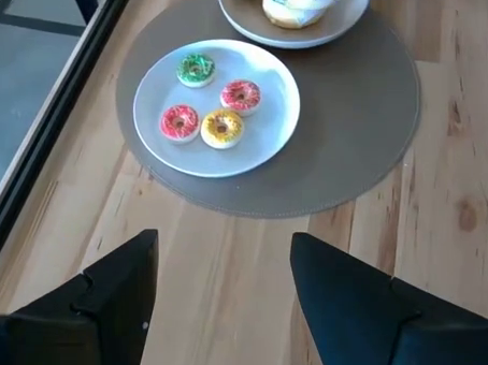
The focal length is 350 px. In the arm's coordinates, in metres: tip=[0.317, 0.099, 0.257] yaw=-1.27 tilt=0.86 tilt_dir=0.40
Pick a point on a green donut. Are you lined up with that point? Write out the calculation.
Green donut: pixel (196, 67)
Spot straight below the gripper: (243, 340)
Gap right in the picture ≈ -0.042 m
Gap up in the picture ≈ 0.325 m
Picture right, in the arm's axes = (cos(yaw), sin(yaw)) = (cos(-1.27), sin(-1.27)) = (0.296, -0.955)
Picture up, in the arm's axes = (-sin(yaw), cos(yaw)) = (0.955, 0.296)
Move = gap right × picture right + gap up × picture up = -0.042 × (0.296, -0.955) + 0.325 × (0.955, 0.296) = (0.298, 0.136) m
Target = tip + move = (0.317, 0.099) + (0.298, 0.136) = (0.615, 0.235) m
Distance to move = √(0.298² + 0.136²) = 0.328 m
Lined up (within 0.02 m)? 0.328 ≥ 0.02, so no
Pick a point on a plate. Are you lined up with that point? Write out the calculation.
Plate: pixel (244, 61)
Spot straight below the gripper: (243, 340)
Gap right in the picture ≈ 0.022 m
Gap up in the picture ≈ 0.337 m
Picture right, in the arm's axes = (cos(yaw), sin(yaw)) = (cos(-1.27), sin(-1.27)) = (0.296, -0.955)
Picture up, in the arm's axes = (-sin(yaw), cos(yaw)) = (0.955, 0.296)
Move = gap right × picture right + gap up × picture up = 0.022 × (0.296, -0.955) + 0.337 × (0.955, 0.296) = (0.328, 0.079) m
Target = tip + move = (0.317, 0.099) + (0.328, 0.079) = (0.645, 0.178) m
Distance to move = √(0.328² + 0.079²) = 0.337 m
Lined up (within 0.02 m)? 0.337 ≥ 0.02, so no
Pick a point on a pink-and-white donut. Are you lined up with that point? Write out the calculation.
Pink-and-white donut: pixel (239, 98)
Spot straight below the gripper: (243, 340)
Gap right in the picture ≈ 0.011 m
Gap up in the picture ≈ 0.275 m
Picture right, in the arm's axes = (cos(yaw), sin(yaw)) = (cos(-1.27), sin(-1.27)) = (0.296, -0.955)
Picture up, in the arm's axes = (-sin(yaw), cos(yaw)) = (0.955, 0.296)
Move = gap right × picture right + gap up × picture up = 0.011 × (0.296, -0.955) + 0.275 × (0.955, 0.296) = (0.266, 0.071) m
Target = tip + move = (0.317, 0.099) + (0.266, 0.071) = (0.583, 0.170) m
Distance to move = √(0.266² + 0.071²) = 0.275 m
Lined up (within 0.02 m)? 0.275 ≥ 0.02, so no
